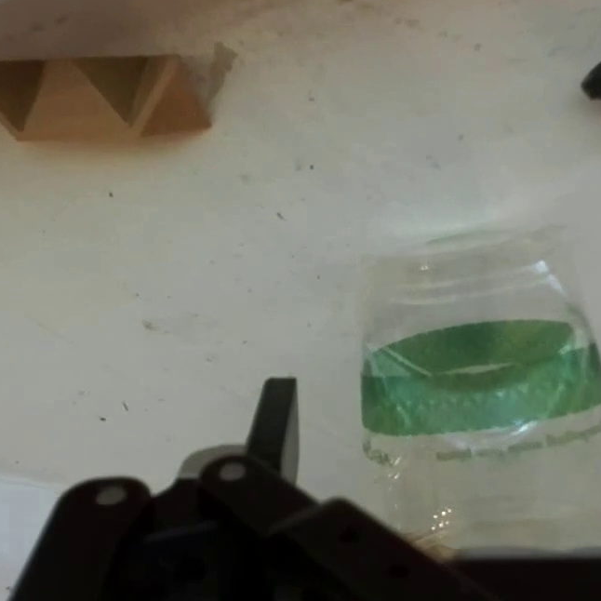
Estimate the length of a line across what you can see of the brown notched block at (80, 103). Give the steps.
Real span ≈ 2.1 cm
Edges: (79, 58), (82, 139)
Span in pixels = √((82 - 79)² + (139 - 58)²) = 81 px
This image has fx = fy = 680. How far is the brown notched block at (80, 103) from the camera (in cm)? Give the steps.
Distance from the camera = focal length × real span / span in pixels = 680 × 2.1 / 81 = 17.6 cm
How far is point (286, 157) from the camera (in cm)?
20.5
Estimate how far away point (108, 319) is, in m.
0.232
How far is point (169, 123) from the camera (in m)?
0.192
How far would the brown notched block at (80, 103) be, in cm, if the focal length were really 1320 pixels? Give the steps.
Distance from the camera = focal length × real span / span in pixels = 1320 × 2.1 / 81 = 34.2 cm
